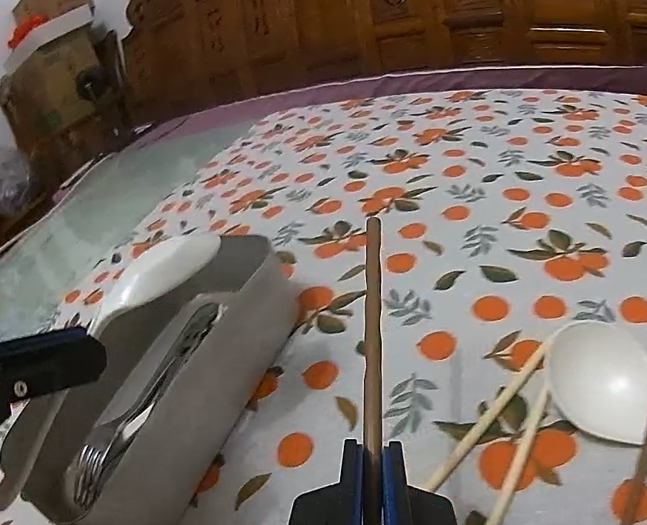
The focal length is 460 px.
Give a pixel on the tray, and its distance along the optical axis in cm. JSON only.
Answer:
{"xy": [196, 429], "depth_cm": 21.7}

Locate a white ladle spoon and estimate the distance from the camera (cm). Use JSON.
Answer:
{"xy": [604, 381], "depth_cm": 17.3}

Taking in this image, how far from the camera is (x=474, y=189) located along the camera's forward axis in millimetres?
365

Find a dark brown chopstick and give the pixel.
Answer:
[372, 318]

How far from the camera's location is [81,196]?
863mm

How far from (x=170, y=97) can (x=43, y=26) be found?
741mm

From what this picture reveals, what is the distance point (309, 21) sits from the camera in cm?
133.2

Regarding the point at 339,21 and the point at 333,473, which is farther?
the point at 339,21

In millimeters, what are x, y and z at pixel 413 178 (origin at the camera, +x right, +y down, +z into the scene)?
(81, -79, 412)

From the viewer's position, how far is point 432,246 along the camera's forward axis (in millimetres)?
318

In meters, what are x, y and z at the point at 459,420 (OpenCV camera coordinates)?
(0.064, 0.074, 0.200)

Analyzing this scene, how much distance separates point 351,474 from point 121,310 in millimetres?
119

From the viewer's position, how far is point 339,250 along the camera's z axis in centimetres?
34.9

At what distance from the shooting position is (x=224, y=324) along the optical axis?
0.236 metres

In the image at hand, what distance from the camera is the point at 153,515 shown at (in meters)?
0.187

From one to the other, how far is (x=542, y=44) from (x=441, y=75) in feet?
0.937

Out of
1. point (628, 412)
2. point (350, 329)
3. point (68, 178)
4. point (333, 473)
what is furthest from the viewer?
point (68, 178)

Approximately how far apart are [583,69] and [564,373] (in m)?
1.022

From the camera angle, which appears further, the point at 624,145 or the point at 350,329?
the point at 624,145

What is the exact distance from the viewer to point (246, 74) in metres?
1.544
